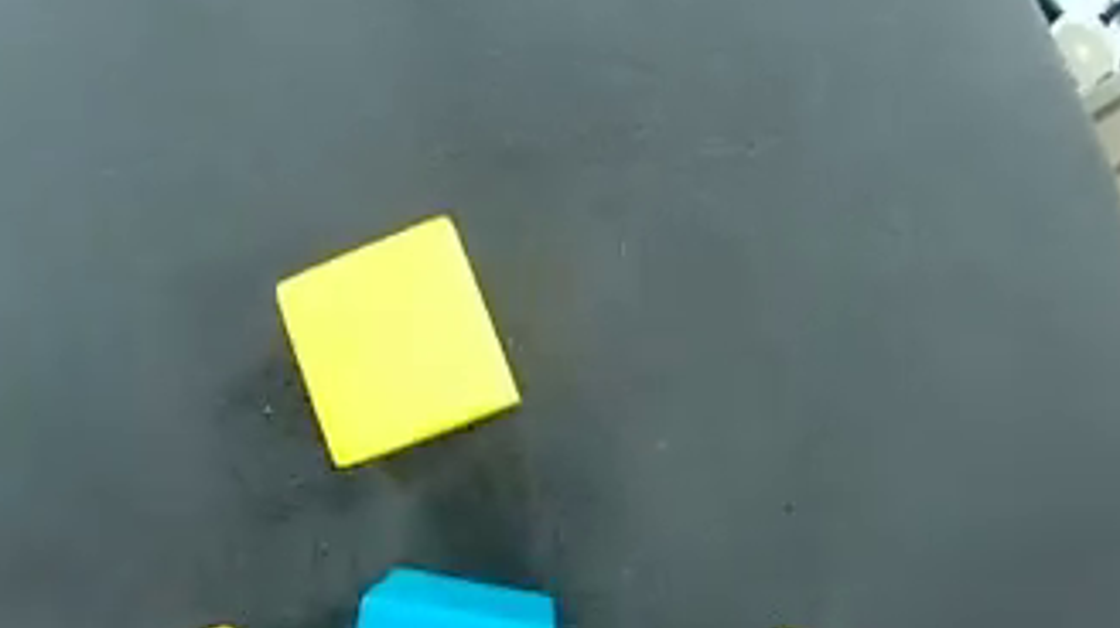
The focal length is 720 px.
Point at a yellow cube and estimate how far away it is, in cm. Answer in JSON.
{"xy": [397, 336], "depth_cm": 10.6}
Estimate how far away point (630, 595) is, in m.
0.13
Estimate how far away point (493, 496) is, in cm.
13.2
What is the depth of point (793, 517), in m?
0.13
